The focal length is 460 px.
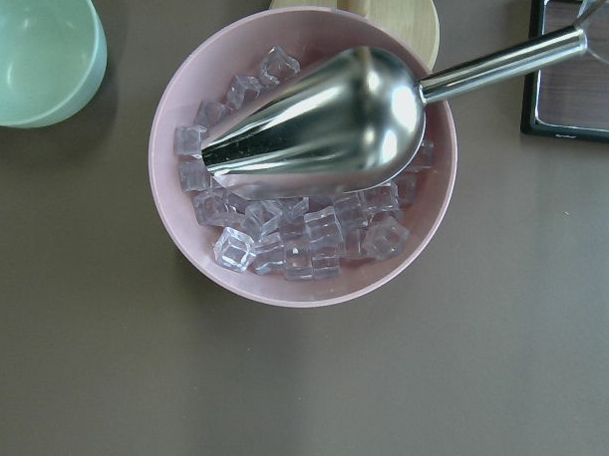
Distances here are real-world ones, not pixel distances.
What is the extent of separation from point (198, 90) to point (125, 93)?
4.55 inches

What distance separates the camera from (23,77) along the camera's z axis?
410 millimetres

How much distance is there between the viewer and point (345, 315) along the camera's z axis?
38.1 cm

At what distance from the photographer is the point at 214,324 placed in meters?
0.39

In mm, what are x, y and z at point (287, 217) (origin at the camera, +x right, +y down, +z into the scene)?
(-12, -8, 333)

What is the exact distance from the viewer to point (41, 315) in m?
0.39

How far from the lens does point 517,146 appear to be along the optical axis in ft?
1.27

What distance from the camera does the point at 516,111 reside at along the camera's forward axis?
390mm

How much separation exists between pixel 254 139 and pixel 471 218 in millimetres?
198

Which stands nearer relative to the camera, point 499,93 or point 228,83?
point 228,83

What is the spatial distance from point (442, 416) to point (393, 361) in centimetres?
5.8

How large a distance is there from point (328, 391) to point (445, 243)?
15.5 cm

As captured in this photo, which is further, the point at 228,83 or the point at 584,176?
the point at 584,176

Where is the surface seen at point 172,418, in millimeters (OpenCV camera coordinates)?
(-108, 156, 379)

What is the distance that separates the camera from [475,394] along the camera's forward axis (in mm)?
370

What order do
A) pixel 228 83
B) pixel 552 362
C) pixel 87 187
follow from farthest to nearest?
pixel 87 187 → pixel 552 362 → pixel 228 83

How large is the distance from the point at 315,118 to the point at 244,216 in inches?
3.66

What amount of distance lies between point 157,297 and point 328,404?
16.7 cm

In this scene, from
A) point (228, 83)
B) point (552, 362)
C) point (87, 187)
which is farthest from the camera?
point (87, 187)

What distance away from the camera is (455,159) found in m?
0.29

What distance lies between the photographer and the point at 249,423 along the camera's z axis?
1.235 ft

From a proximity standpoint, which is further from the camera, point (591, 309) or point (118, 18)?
point (118, 18)

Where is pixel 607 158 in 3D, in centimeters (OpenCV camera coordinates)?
(25.5, -5.8, 38.2)
